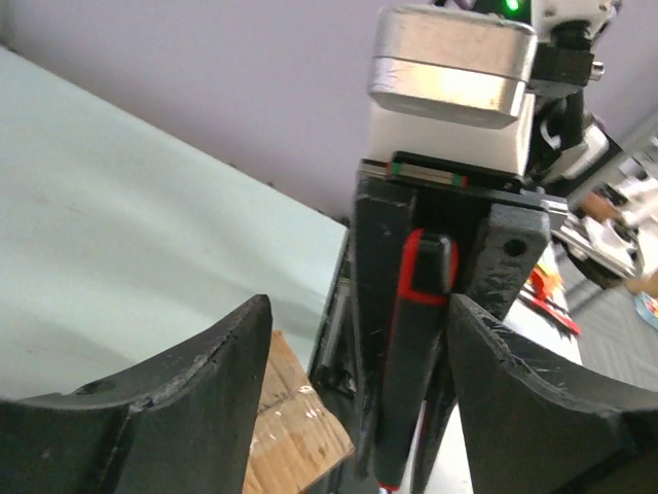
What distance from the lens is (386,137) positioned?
0.544 feet

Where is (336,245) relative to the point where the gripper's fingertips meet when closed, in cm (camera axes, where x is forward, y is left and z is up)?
(70.4, -0.6, 2.1)

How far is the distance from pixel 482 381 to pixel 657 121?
31.23 inches

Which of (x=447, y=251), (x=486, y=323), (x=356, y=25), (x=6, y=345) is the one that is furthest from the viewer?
(x=356, y=25)

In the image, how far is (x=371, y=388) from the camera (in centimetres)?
17.3

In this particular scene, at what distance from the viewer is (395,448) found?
0.18 metres

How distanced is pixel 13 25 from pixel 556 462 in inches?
41.47

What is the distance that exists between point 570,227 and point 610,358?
5.140ft

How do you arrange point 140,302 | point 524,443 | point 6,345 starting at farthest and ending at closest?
point 140,302 → point 6,345 → point 524,443

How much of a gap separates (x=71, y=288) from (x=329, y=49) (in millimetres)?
524

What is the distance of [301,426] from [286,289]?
37.5 centimetres

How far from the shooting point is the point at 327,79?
2.529ft

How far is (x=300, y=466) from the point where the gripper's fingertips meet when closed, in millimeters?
259

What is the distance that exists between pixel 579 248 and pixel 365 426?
139.8 centimetres

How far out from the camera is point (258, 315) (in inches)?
4.99

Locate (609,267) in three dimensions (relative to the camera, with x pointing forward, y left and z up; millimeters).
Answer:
(1345, -901, -65)

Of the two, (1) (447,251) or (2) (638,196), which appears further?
(2) (638,196)

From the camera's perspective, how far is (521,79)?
0.359 ft

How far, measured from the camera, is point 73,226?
63.9 cm

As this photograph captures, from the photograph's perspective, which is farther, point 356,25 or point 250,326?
point 356,25

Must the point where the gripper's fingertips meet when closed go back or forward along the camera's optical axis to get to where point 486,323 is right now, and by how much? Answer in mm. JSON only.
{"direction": "back", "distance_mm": 41}

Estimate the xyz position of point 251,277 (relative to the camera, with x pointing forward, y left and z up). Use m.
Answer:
(0.716, 0.122, -0.048)

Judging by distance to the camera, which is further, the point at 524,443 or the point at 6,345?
the point at 6,345

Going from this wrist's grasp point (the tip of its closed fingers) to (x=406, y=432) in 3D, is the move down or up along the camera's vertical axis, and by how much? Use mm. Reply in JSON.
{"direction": "down", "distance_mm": 55}

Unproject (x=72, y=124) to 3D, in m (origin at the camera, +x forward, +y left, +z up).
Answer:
(0.755, 0.418, 0.201)

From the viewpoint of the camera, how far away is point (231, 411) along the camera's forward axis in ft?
0.34

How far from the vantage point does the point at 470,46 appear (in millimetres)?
109
